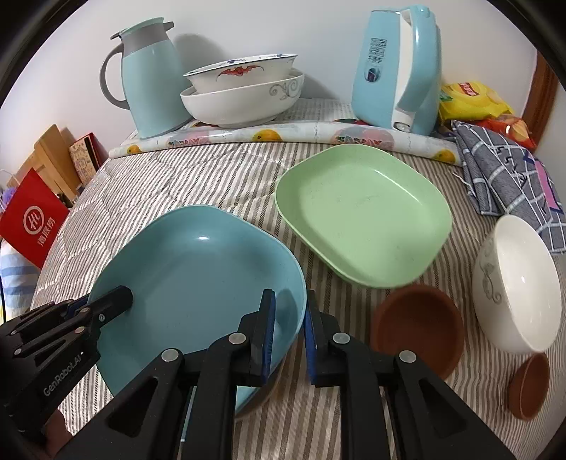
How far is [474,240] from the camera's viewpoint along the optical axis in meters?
0.171

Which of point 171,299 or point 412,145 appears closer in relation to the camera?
point 171,299

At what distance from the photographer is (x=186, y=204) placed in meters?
0.217

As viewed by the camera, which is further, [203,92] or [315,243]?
[203,92]

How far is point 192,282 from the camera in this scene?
0.481 ft

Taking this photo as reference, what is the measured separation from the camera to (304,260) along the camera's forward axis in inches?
6.81

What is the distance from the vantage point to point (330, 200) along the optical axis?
207 millimetres

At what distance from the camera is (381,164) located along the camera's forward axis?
0.206 m

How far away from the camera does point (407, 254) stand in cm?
17.0

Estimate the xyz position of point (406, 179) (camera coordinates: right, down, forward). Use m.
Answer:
(0.122, -0.063, 0.192)

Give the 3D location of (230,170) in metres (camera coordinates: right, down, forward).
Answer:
(-0.067, -0.083, 0.240)

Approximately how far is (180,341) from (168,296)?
0.036 meters

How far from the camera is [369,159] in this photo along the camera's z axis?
210mm

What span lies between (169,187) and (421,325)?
29.6 centimetres

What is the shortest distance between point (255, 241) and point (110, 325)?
0.132 meters

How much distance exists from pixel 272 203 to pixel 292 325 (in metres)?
0.129

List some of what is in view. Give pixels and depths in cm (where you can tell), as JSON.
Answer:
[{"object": "smaller brown bowl", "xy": [531, 385]}, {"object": "blue thermos jug", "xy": [152, 84], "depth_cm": 24.2}, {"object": "white bowl", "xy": [520, 283]}, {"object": "red bag", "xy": [32, 219]}, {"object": "checked cloth", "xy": [509, 170]}, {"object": "blue kettle", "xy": [399, 67]}]

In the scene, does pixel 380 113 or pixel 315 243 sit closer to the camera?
pixel 315 243
